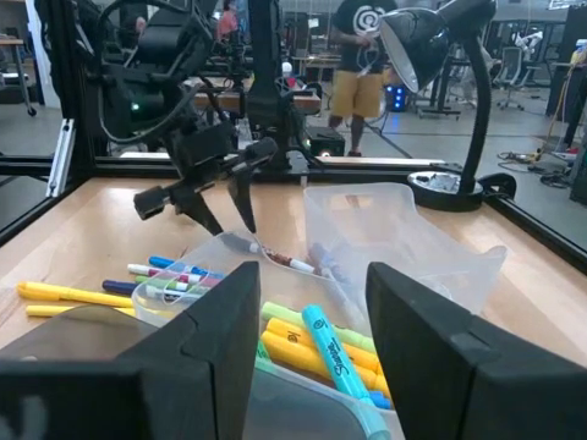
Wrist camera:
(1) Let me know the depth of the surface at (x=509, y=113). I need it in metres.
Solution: ~4.52 m
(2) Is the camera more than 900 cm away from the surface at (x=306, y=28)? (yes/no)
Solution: no
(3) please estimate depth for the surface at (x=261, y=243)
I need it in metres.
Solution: ~0.52 m
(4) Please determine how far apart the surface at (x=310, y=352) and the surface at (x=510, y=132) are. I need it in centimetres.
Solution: ~454 cm
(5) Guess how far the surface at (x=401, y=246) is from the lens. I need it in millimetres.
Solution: ~511 mm
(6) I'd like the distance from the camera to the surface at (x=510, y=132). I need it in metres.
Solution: ~4.16 m
